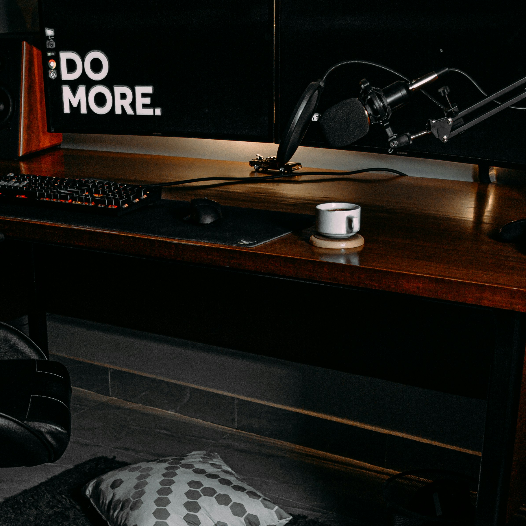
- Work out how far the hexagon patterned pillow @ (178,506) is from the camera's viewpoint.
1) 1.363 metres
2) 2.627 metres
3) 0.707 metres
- 2)
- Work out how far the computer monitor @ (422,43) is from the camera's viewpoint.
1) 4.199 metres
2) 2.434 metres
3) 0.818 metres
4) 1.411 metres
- 2)
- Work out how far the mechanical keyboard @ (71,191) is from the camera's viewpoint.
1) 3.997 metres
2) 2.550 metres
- 2)
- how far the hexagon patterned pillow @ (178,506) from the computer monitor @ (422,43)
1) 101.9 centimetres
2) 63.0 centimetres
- 1)
